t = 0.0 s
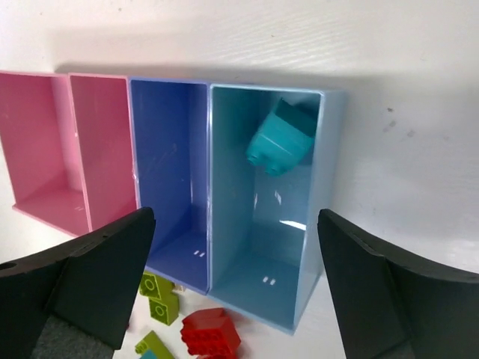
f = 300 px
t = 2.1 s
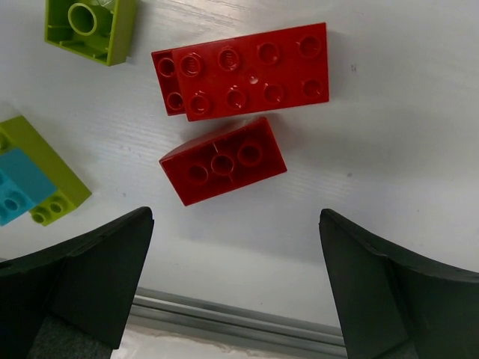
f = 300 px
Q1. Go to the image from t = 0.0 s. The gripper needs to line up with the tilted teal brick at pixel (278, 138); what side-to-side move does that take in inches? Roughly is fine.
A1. right by 1 inch

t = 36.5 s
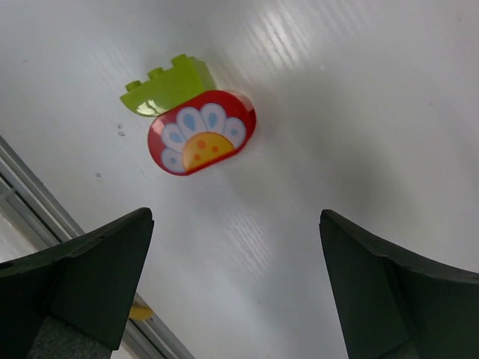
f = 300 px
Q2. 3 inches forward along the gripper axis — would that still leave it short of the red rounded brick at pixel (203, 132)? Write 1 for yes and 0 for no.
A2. 0

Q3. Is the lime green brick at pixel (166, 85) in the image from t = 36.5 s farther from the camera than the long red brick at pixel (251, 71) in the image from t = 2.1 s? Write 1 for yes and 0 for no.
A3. 1

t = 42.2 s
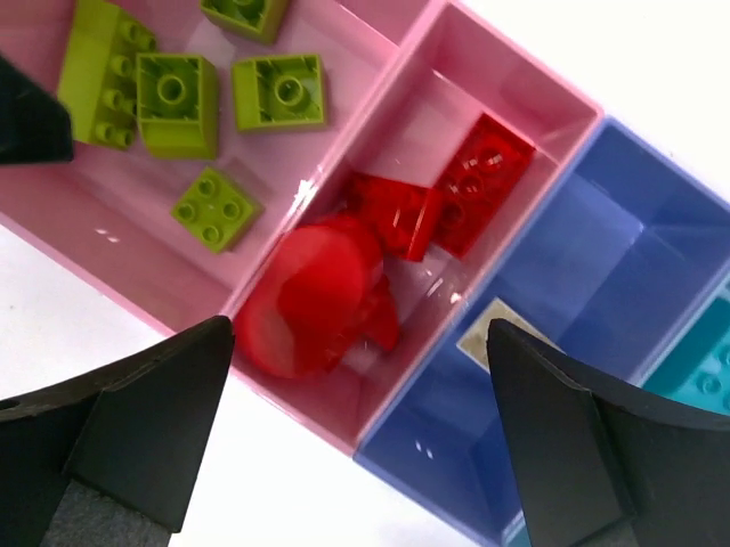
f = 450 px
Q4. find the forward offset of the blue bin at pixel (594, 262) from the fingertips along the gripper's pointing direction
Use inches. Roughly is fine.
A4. 3 inches

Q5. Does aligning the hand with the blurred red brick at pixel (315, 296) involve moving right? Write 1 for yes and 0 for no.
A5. 0

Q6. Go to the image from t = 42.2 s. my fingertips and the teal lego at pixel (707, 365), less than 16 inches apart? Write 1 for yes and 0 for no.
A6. 1

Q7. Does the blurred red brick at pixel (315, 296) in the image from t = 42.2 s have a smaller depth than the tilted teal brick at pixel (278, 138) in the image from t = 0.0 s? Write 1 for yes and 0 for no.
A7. 1

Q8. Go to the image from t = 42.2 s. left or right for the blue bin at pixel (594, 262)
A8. right

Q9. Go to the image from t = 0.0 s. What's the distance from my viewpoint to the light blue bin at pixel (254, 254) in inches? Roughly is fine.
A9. 11 inches

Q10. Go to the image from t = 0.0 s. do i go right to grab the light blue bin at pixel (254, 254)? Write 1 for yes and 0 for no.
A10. 1

